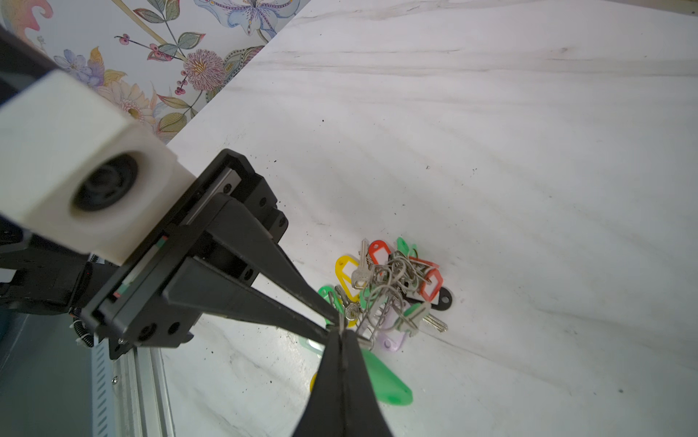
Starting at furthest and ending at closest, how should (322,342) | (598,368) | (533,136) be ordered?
(533,136) > (598,368) > (322,342)

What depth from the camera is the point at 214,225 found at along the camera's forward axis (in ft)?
0.39

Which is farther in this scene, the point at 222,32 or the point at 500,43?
the point at 222,32

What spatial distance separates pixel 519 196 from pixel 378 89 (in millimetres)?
237

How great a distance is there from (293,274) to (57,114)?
0.298 feet

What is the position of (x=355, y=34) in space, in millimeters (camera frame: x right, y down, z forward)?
(29, -294, 448)

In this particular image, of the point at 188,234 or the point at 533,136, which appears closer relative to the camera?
the point at 188,234

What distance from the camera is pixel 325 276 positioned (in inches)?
11.41

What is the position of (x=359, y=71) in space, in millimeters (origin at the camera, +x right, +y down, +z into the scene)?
(33, -210, 405)

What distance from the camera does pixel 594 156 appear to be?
0.23 m

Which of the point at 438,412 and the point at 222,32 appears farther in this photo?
the point at 222,32

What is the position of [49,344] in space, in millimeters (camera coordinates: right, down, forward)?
(-521, 233, 438)

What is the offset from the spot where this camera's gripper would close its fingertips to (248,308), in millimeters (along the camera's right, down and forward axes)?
(-40, -7, 16)

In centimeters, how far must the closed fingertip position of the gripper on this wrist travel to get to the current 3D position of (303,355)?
20.2

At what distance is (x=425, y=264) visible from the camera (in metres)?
0.23

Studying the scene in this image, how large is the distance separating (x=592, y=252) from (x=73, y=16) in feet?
2.59

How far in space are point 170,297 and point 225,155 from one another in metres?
0.07

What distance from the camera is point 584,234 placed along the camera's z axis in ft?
0.70

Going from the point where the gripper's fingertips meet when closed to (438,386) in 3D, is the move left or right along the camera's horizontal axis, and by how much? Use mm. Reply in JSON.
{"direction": "right", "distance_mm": 87}

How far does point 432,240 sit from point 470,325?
8.0 centimetres

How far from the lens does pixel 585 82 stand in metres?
0.26

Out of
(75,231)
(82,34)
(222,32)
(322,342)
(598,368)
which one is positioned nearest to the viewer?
(75,231)

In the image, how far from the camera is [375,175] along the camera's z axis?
0.32 meters

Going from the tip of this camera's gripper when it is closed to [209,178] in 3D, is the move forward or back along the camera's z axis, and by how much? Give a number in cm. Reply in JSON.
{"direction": "forward", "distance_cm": 4.3}

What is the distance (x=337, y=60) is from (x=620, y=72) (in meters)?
0.37

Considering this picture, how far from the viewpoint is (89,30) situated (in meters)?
0.44

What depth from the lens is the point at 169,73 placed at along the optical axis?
540 mm
